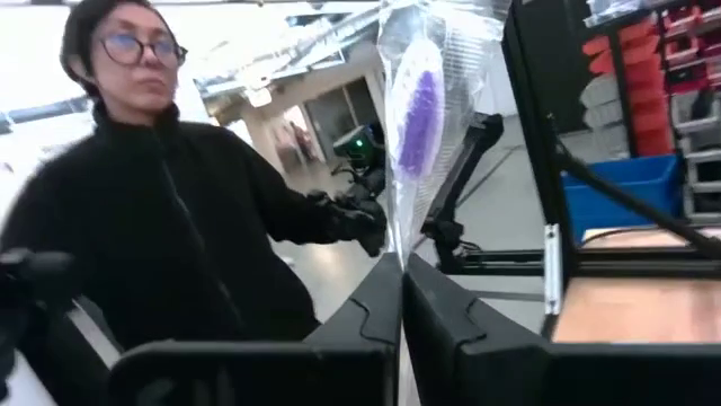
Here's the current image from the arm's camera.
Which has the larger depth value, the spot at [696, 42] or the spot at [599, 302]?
the spot at [696, 42]
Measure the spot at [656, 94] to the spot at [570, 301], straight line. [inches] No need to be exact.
85 inches
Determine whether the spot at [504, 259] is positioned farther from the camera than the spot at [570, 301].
yes
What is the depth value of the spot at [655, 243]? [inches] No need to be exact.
25 inches
